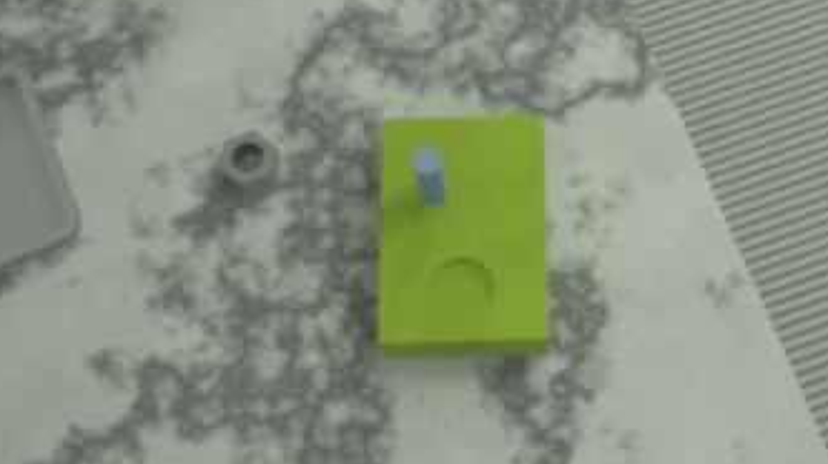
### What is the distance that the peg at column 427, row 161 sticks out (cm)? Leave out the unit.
4.5

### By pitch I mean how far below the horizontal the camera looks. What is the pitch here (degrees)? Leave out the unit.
67

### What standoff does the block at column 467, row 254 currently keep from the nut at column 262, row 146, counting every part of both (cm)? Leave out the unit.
6.7

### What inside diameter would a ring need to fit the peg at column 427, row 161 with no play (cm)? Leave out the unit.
1.6

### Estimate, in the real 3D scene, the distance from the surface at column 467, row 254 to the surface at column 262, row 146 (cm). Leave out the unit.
15.1

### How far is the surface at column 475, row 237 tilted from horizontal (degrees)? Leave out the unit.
0

